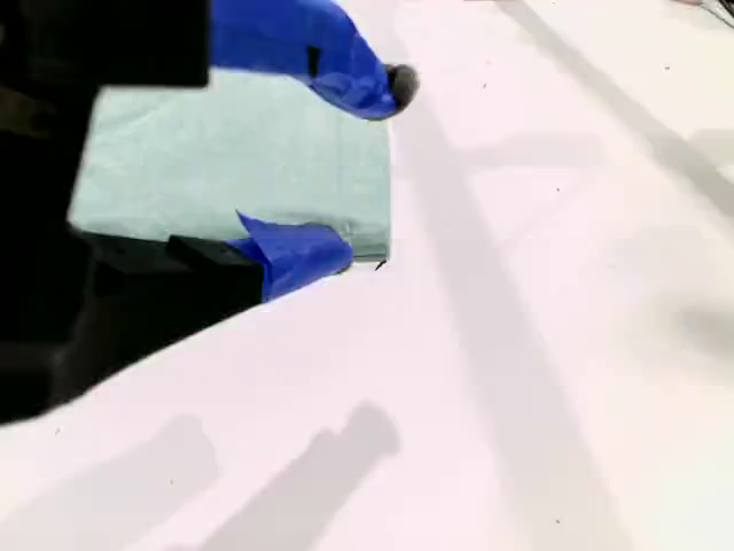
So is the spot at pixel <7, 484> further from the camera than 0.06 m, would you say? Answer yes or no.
Yes.

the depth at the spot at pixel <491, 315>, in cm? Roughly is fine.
Approximately 18 cm.

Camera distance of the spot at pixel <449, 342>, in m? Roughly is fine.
I'd say 0.17 m.

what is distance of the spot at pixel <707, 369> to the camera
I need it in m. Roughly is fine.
I'd say 0.17 m.

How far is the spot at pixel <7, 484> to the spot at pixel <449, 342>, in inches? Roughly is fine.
That's roughly 5 in.

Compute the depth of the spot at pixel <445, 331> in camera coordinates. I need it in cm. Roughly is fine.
I'd estimate 17 cm.

